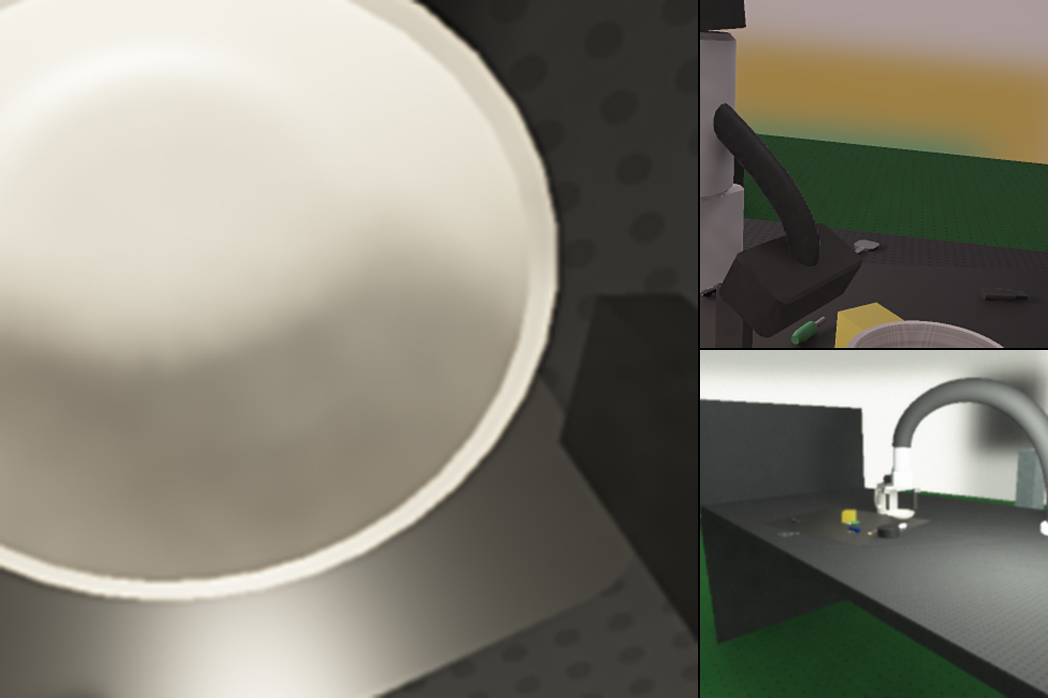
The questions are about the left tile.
1. So how far away from us is point [414, 683] in this picture?
A. 183 millimetres
B. 298 millimetres
C. 485 millimetres
A
2. Please compute the straight-line distance between the bowl located at [178, 267] and point [5, 326].
26 millimetres
3. What distance is the bowl located at [178, 267] from the camera at?
A. 120 millimetres
B. 251 millimetres
A
4. How far away from the viewer does point [447, 692] sit?
A. 397 millimetres
B. 186 millimetres
B
5. Tell me if point [89, 57] is beyond 50 millimetres from the camera.
A. Yes
B. No
A
6. What's the range from the camera to point [650, 191]?
A. 64 millimetres
B. 286 millimetres
C. 135 millimetres
C
7. How far into the scene is point [224, 558], counting from the camera?
A. 218 millimetres
B. 131 millimetres
B
8. Roughly how far is point [224, 558] from point [414, 683] in the actual scene?
A. 102 millimetres
B. 68 millimetres
B
